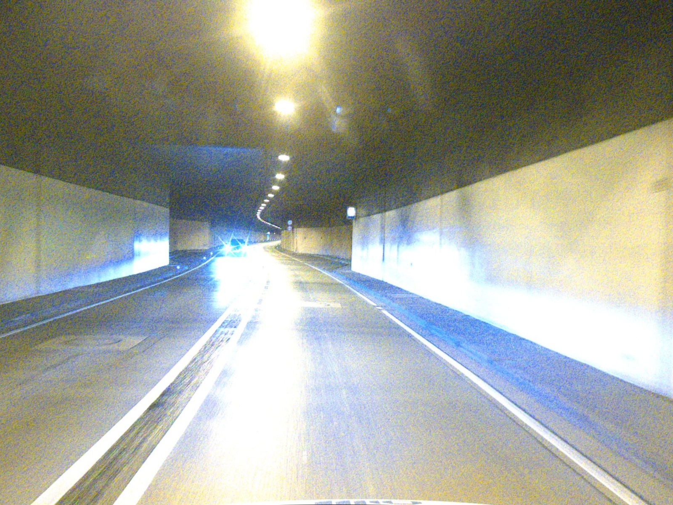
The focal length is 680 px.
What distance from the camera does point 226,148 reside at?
88.9 feet

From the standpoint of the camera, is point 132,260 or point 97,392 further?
point 132,260

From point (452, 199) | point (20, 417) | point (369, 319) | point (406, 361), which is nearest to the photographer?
point (20, 417)

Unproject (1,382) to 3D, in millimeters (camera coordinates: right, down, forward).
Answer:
(-3559, 1315, 7216)

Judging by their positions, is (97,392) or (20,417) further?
(97,392)

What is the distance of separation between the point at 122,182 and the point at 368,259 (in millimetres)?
11939

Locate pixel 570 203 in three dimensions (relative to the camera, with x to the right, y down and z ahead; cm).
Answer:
(315, -63, 914)

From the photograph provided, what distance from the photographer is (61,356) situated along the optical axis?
29.0 ft

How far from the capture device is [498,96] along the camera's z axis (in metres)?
12.4

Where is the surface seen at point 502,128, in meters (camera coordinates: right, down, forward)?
(2.98, -2.11, 12.19)

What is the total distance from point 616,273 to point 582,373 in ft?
3.93

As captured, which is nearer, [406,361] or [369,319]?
[406,361]

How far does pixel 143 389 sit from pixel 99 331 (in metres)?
4.58

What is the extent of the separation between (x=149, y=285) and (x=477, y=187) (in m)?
12.0

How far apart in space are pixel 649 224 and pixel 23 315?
10.5m

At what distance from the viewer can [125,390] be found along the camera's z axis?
6925 millimetres

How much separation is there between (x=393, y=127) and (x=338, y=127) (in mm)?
1690

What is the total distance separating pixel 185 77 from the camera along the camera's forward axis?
586 inches

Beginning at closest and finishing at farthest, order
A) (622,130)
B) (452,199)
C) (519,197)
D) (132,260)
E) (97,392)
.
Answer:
(97,392) < (622,130) < (519,197) < (452,199) < (132,260)

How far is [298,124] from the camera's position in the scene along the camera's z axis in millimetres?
21075

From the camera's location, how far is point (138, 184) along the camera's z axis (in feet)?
85.7

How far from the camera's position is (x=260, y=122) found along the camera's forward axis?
19.7 metres

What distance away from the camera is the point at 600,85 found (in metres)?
8.35
